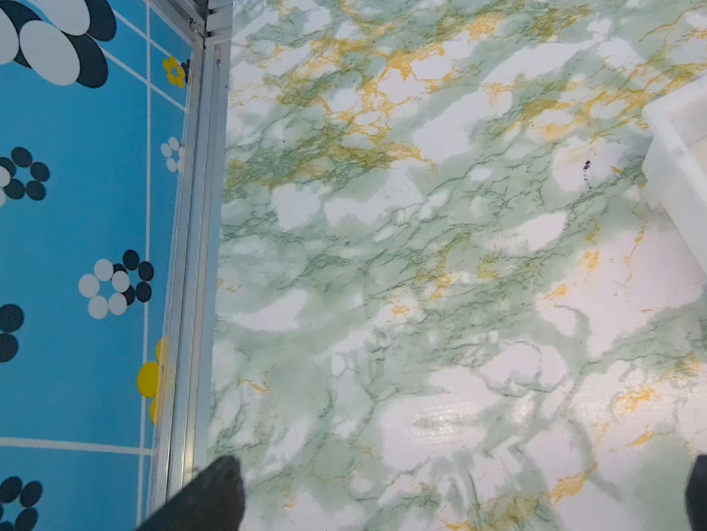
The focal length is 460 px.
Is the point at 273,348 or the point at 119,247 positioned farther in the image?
the point at 119,247

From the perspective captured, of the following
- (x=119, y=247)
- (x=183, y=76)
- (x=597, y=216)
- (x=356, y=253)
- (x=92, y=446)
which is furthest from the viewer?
(x=183, y=76)

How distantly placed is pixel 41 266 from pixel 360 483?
26.6cm

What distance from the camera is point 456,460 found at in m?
0.315

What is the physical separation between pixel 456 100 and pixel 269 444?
0.955 ft

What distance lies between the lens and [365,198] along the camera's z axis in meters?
0.385

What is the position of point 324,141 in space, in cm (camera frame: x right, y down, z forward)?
(-2.2, -10.4, 41.1)

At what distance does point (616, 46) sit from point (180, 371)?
44.5 centimetres

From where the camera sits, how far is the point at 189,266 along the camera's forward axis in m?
0.447

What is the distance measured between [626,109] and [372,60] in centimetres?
22.7

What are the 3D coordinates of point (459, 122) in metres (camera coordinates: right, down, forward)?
(0.091, -0.114, 0.368)

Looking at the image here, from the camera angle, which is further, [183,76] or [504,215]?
[183,76]

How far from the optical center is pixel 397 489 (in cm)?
32.5

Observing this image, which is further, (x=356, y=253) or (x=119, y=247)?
(x=119, y=247)

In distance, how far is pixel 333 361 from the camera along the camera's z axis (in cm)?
36.3

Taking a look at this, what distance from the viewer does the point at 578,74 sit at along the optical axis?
33.9 centimetres

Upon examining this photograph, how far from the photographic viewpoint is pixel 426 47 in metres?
0.395

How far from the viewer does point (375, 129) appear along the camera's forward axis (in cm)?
39.6

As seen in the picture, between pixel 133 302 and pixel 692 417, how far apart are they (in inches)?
17.42

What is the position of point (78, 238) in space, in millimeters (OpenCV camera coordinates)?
(-204, -23, 407)

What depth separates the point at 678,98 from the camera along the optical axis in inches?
9.25

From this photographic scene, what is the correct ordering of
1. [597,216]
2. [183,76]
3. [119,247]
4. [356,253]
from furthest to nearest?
[183,76]
[119,247]
[356,253]
[597,216]

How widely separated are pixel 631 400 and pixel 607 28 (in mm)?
282
